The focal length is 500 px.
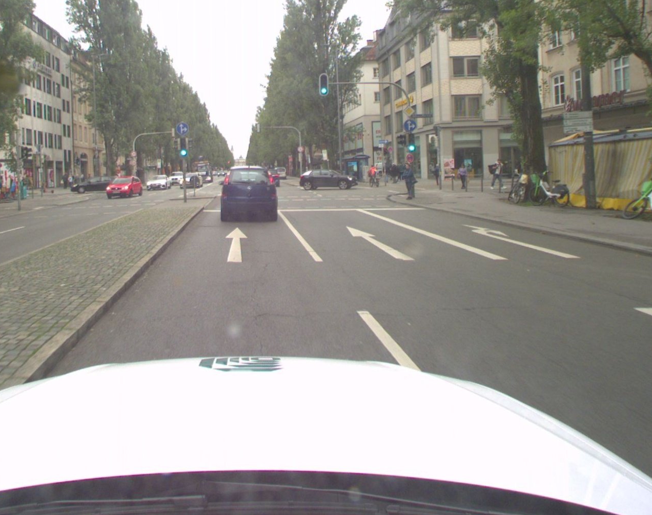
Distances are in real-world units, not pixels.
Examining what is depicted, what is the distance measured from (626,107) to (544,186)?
8.19 m

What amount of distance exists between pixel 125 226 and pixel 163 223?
1.12 m

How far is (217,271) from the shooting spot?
24.3 ft

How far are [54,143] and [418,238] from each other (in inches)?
2283

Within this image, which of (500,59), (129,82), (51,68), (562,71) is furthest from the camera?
(129,82)

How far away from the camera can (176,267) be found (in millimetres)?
7623

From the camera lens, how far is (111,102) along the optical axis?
5342cm

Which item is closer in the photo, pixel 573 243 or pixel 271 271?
pixel 271 271

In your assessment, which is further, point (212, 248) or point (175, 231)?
point (175, 231)

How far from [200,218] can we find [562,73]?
2362 cm

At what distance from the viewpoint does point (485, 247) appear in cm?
1023

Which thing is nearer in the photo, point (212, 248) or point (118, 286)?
point (118, 286)

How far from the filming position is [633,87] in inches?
944

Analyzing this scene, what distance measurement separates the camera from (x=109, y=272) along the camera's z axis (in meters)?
6.55

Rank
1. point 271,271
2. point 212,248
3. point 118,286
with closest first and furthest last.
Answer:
1. point 118,286
2. point 271,271
3. point 212,248

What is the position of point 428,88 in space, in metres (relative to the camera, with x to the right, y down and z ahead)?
(9.32, -15.48, 46.81)

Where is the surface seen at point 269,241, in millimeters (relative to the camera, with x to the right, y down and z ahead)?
(-1245, -339, 10630)

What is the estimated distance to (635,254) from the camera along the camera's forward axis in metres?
9.52

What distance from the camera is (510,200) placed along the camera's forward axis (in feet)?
66.8

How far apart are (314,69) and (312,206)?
152 ft

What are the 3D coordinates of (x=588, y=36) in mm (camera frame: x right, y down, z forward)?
(6338, -5425, 12887)

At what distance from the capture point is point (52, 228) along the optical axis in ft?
43.2

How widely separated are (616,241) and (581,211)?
5.30 meters
